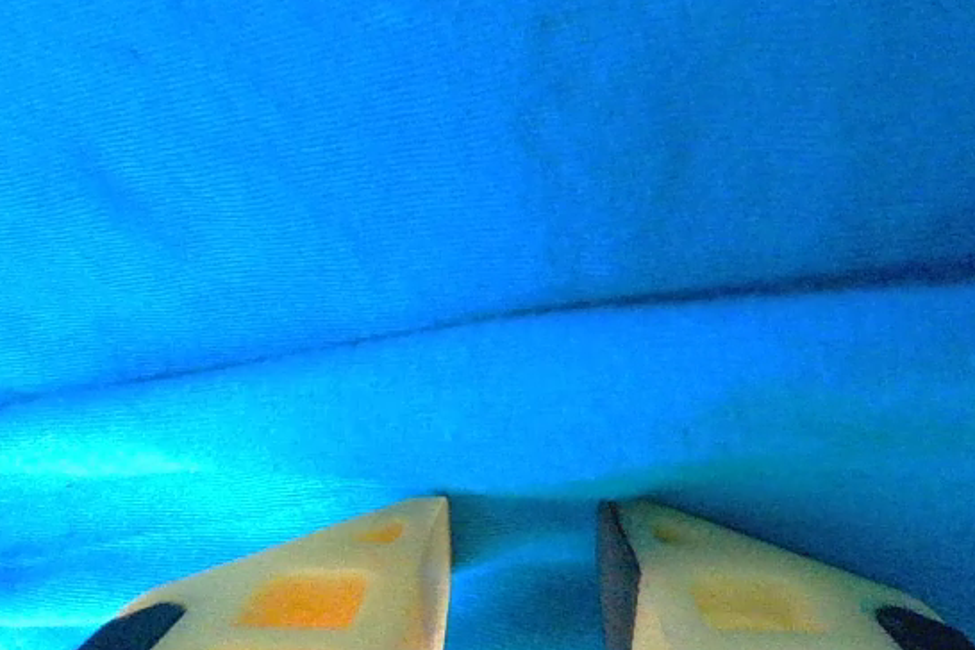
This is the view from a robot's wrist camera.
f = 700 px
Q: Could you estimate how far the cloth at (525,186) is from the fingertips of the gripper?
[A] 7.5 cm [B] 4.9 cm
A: B
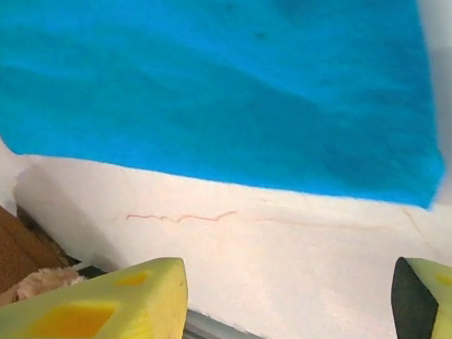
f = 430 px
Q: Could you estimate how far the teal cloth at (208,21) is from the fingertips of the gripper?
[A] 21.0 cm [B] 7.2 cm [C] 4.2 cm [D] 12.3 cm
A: B
